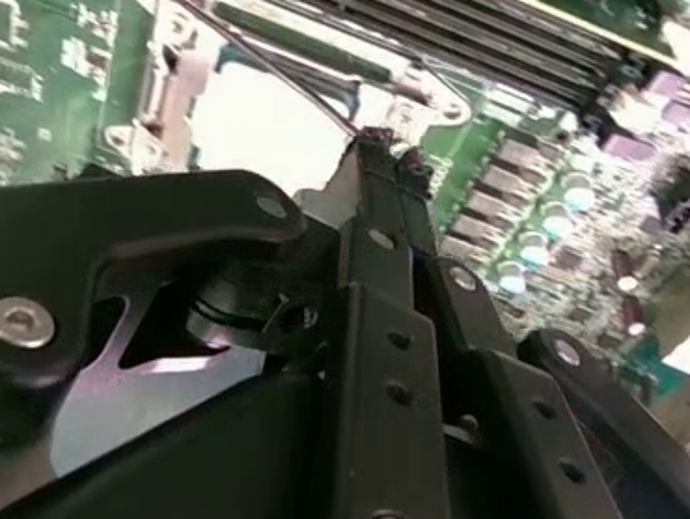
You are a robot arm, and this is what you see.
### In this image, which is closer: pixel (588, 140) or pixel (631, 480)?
pixel (631, 480)

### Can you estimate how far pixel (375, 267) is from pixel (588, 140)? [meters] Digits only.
0.128

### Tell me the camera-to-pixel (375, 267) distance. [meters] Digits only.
0.111

